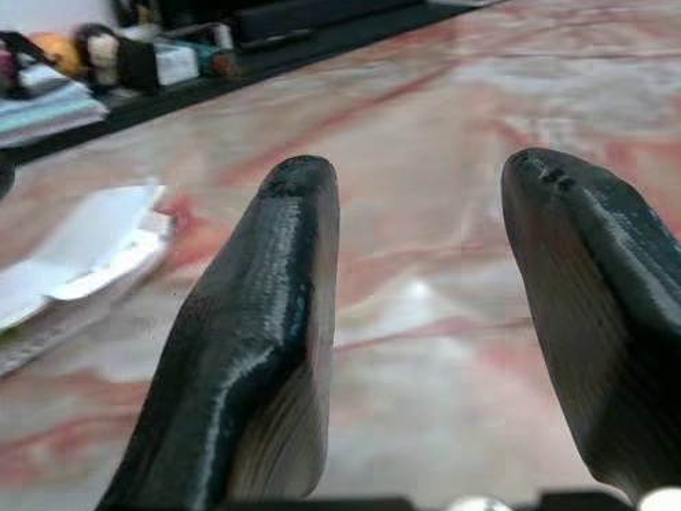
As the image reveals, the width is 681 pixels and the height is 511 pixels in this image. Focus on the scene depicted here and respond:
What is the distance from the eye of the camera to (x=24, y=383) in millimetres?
222

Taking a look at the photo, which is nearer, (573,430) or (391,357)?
(573,430)

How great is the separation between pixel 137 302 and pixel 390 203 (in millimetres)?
142

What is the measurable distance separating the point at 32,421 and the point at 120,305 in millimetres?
63

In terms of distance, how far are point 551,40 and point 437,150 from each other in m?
0.313

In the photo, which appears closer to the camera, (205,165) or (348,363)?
(348,363)

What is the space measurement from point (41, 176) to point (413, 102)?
30.1 cm

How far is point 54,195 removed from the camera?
0.384 m

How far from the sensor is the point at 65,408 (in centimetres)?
21.0

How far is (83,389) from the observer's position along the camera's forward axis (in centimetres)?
21.7

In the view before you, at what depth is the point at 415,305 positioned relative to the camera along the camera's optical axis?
23.3 cm

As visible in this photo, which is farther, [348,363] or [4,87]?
[4,87]

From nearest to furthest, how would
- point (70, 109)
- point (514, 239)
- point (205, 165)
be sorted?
point (514, 239) < point (205, 165) < point (70, 109)

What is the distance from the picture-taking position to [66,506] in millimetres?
176

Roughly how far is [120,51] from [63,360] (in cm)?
112.3

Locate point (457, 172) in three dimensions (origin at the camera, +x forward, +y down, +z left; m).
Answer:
(0.342, -0.052, -0.074)

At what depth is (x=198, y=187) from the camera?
0.367 metres

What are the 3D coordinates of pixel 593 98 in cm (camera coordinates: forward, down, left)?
(42.1, -12.5, -20.1)

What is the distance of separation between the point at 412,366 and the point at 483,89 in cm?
34.3

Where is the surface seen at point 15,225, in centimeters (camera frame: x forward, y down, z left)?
(34.7, -1.8, 19.7)

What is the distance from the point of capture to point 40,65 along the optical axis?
1.095m

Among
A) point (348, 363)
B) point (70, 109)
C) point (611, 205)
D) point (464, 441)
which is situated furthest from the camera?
point (70, 109)

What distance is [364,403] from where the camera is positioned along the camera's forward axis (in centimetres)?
19.1
